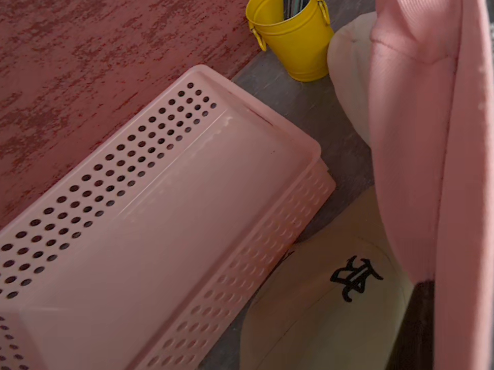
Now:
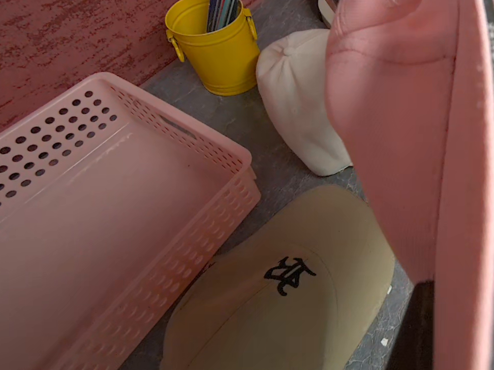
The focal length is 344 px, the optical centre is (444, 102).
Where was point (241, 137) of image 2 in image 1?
[318, 124]
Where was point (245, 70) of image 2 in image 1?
[320, 56]
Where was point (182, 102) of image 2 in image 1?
[269, 88]
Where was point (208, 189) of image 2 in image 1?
[290, 176]
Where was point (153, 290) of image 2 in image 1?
[238, 276]
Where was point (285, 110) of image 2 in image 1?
[353, 97]
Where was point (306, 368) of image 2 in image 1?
out of view
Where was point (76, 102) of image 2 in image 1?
[181, 93]
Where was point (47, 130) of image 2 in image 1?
[161, 119]
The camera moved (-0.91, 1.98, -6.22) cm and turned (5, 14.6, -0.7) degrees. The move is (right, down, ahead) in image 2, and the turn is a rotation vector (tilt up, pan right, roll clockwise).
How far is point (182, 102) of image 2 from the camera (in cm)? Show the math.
Same point in image 1: (269, 88)
Lens distortion: small
With the camera's turn undone = (269, 88) rotated by (-5, -14.6, 0.7) degrees = (139, 115)
Parallax in x = 139 - 182 = -43 px
Pixels from centre = 139 - 444 = -305 px
Depth = (focal length * move right - pixels from centre * move ahead) / parallax = (344 * (-0.91) - (-305) * (-6.22)) / (-43) = (-313.04 - 1897.1) / (-43) = -2210.14 / (-43) = 51.4 cm
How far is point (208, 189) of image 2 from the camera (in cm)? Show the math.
Same point in image 1: (290, 176)
Lens distortion: small, but non-square pixels can throw off triangulation
Depth by eye ≈ 44.3 cm
